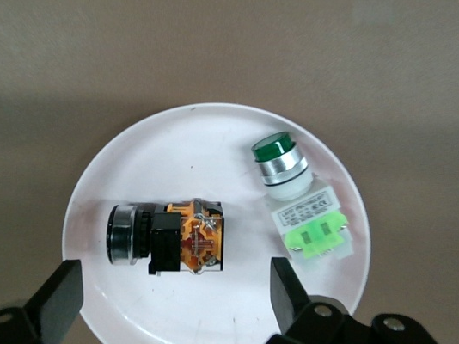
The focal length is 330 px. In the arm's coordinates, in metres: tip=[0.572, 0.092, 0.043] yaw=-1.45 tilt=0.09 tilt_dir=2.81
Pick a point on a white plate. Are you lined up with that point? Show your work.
White plate: at (187, 152)
Spot straight below the gripper: (182, 244)
Offset right in the picture ≈ 0.003 m
Offset up in the picture ≈ 0.047 m
Picture right, in the arm's axes = (cos(yaw), sin(yaw)) = (cos(-1.45), sin(-1.45)) = (0.121, -0.993)
Picture up, in the arm's axes = (-sin(yaw), cos(yaw)) = (0.993, 0.121)
Move = offset right × picture right + offset up × picture up = 0.003 × (0.121, -0.993) + 0.047 × (0.993, 0.121) = (0.047, 0.003) m
New position = tip + move = (0.572, 0.092) + (0.047, 0.003) = (0.619, 0.095) m
Length of the move = √(0.047² + 0.003²) = 0.047 m
Lined up (within 0.02 m)? 0.047 ≥ 0.02, so no
